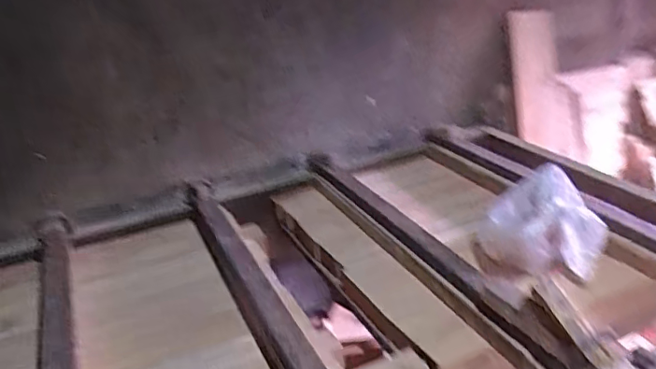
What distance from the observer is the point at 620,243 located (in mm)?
1085

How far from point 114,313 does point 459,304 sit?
744 millimetres

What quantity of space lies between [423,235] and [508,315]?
32.4 centimetres

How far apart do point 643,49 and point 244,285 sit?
222.8 centimetres

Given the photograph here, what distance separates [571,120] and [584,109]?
0.204 feet

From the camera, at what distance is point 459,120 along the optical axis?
2177mm

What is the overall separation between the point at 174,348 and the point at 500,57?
5.171 feet

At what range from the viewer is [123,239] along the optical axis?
1.58 metres

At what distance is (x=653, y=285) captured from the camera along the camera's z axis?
1075mm

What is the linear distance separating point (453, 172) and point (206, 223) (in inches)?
34.66

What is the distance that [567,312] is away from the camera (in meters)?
0.83

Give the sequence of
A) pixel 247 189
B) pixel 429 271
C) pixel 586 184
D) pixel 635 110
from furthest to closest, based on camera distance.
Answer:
pixel 635 110, pixel 247 189, pixel 586 184, pixel 429 271

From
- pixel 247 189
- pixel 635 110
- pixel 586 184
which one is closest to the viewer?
pixel 586 184

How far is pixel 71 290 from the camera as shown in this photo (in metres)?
1.23

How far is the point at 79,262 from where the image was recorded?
4.671 ft

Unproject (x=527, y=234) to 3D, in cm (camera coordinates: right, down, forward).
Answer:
(39.7, 9.9, 109.0)

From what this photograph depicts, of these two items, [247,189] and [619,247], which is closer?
[619,247]

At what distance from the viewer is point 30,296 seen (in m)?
1.28

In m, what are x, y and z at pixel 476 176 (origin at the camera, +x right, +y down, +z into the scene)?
(0.505, -0.028, 1.871)

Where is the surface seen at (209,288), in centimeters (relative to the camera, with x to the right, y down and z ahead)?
(-27.2, 23.9, 127.1)

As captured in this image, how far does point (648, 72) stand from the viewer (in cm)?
241.6

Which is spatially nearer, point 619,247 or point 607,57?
point 619,247

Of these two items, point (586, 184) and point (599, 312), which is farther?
point (586, 184)
